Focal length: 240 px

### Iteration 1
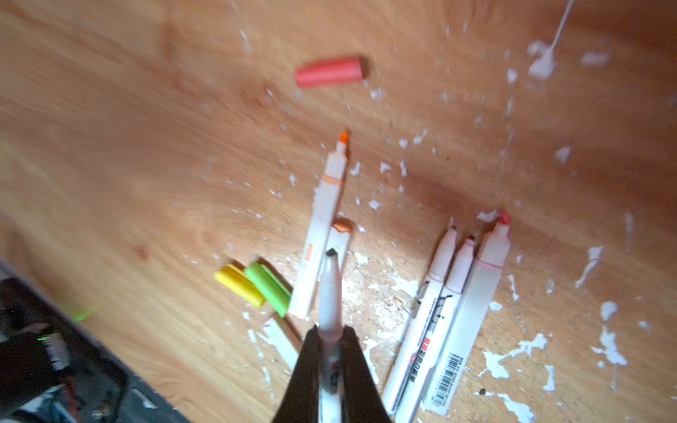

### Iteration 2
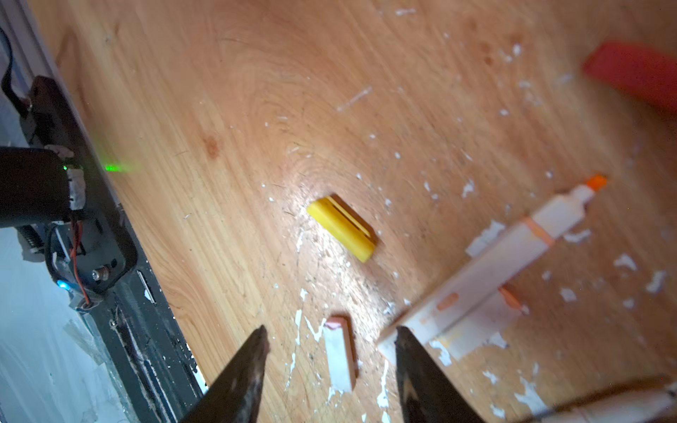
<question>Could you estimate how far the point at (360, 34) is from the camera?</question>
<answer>The scene depth at the point at (360, 34) is 12.4cm.</answer>
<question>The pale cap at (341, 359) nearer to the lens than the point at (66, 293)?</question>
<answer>Yes</answer>
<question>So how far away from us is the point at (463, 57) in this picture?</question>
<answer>Seen from the camera, the point at (463, 57) lies at a depth of 10.8cm.</answer>
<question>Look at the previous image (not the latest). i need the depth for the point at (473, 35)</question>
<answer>Seen from the camera, the point at (473, 35) lies at a depth of 12.8cm.</answer>
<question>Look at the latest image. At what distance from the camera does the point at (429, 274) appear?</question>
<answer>The depth of the point at (429, 274) is 12.3cm.</answer>
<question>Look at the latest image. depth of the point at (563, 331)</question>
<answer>The scene depth at the point at (563, 331) is 10.5cm.</answer>
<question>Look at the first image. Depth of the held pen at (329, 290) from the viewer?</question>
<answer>The estimated depth of the held pen at (329, 290) from the camera is 8.0cm.</answer>
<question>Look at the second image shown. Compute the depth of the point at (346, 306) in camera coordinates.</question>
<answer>Looking through the camera, the point at (346, 306) is about 14.2cm away.</answer>
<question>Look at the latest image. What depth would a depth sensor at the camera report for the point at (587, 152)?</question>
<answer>By my estimate, the point at (587, 152) is 9.6cm from the camera.</answer>
